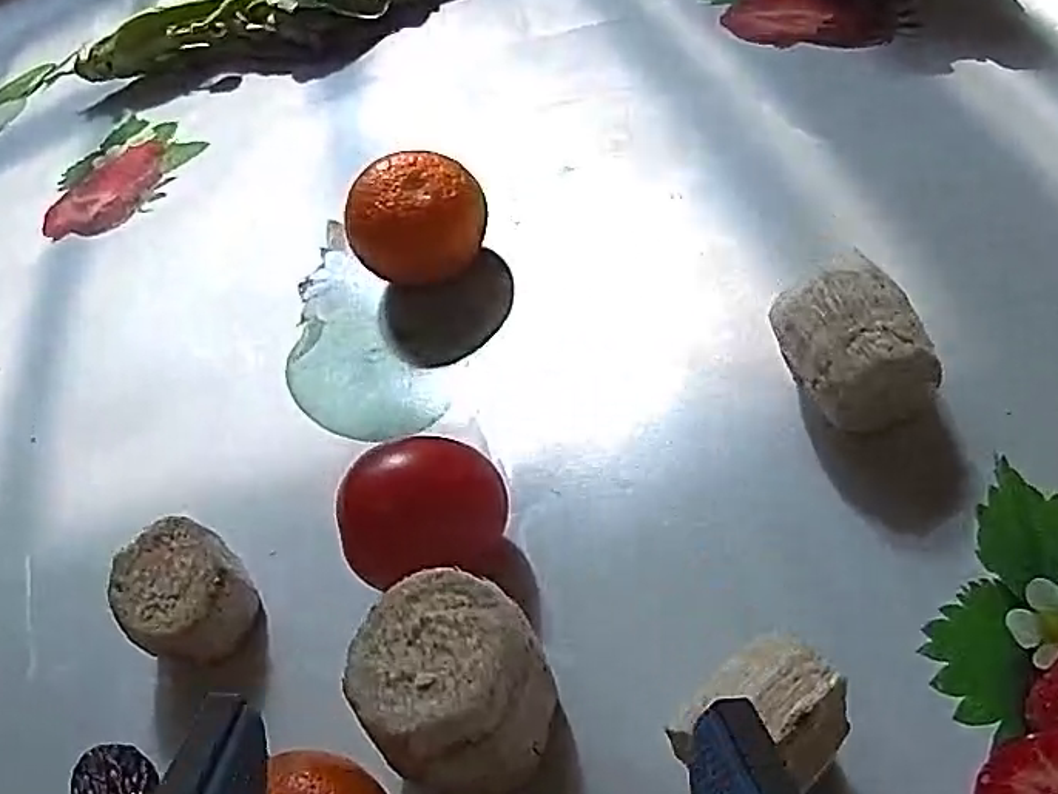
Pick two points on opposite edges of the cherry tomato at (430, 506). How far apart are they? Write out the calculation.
Physical size ≈ 3.1 cm
Opposite edges: (339, 522), (506, 494)
Size in the image = √((506 − 339)² + (522 − 494)²) = 169 px
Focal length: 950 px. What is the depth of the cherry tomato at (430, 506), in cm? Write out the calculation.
Depth = focal length × physical size / size in the image = 950 × 3.1 / 169 = 17.4 cm
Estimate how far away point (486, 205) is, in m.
0.23
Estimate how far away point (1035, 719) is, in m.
0.13
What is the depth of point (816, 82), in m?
0.25
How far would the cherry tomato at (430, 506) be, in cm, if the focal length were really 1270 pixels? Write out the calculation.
Depth = focal length × physical size / size in the image = 1270 × 3.1 / 169 = 23.3 cm
